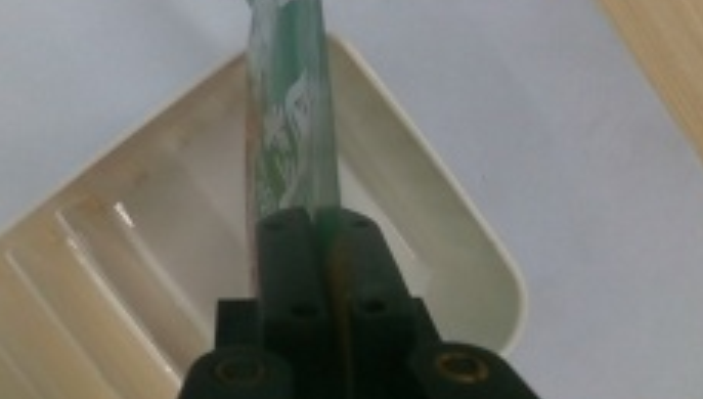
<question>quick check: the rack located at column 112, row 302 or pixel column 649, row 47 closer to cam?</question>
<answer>rack located at column 112, row 302</answer>
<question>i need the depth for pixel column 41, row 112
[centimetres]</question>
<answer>29.0</answer>
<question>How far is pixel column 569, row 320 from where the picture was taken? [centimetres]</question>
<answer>33.5</answer>
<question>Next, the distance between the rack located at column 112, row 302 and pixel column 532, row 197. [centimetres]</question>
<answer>20.2</answer>
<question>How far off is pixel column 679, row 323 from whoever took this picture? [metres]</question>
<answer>0.344</answer>
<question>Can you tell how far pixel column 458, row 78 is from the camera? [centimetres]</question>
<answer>32.1</answer>
